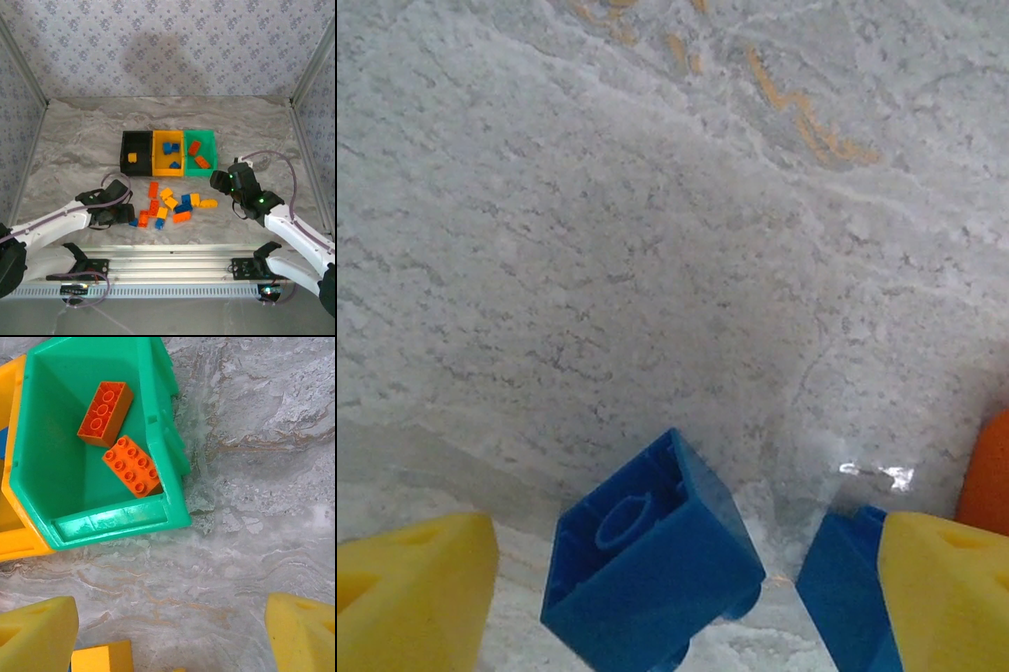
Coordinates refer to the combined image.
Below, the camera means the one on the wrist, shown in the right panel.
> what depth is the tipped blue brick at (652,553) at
~0.085 meters
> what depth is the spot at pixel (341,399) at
~0.106 meters
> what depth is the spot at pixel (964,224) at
~0.112 meters
